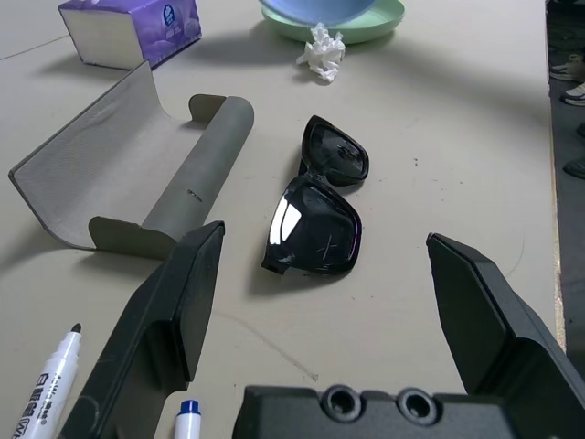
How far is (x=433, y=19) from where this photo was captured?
1.686 feet

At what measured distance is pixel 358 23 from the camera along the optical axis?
0.50 metres

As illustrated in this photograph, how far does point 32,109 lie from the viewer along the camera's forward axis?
0.33 meters

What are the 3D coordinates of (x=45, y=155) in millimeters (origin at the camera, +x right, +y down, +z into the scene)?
(-140, -38, 204)

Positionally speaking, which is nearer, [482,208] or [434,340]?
[434,340]

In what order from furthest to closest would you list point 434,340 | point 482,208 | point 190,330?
point 482,208, point 434,340, point 190,330

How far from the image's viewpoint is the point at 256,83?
0.38m

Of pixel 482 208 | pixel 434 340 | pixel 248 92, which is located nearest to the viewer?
pixel 434 340

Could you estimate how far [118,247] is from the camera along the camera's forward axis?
213mm

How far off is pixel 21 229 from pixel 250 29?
396 millimetres

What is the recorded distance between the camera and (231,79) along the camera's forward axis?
1.280 ft

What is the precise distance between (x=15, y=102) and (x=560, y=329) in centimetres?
46.2

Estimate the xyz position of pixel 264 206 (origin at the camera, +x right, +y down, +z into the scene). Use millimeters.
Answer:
(-19, -11, 247)

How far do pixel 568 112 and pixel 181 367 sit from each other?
235.4 cm

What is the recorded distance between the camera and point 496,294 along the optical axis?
0.09 meters

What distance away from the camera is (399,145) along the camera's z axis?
292 millimetres

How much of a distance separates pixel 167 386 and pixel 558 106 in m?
2.39

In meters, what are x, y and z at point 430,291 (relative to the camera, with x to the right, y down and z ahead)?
(0.073, 0.037, 0.192)

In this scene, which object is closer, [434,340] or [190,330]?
[190,330]

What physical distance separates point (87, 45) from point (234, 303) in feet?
1.20

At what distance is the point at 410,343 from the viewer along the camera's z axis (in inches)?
6.75

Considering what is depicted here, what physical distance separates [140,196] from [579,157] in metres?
1.92
